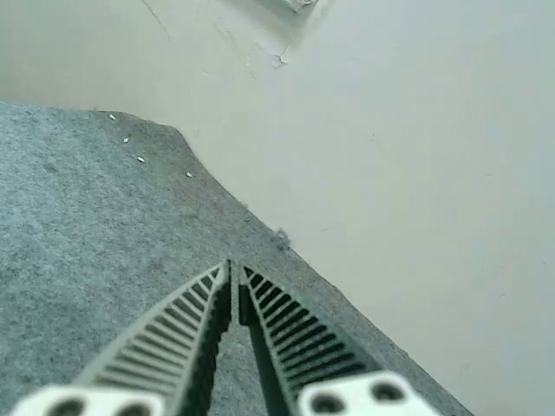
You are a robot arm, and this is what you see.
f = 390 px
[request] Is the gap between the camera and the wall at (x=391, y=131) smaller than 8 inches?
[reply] No.
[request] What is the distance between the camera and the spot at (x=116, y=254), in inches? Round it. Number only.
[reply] 12
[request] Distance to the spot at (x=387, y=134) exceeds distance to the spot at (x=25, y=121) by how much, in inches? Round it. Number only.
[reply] 4
